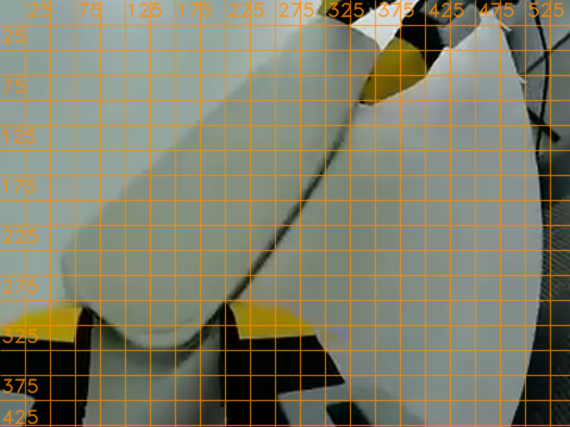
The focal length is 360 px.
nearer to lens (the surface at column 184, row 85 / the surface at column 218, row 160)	surface at column 218, row 160
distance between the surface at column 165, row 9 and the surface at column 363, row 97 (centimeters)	17.8
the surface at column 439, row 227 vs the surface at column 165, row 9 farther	surface at column 165, row 9
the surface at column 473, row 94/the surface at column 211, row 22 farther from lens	surface at column 473, row 94
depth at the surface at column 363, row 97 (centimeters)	22.7
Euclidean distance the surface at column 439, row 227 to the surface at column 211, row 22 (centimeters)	22.5
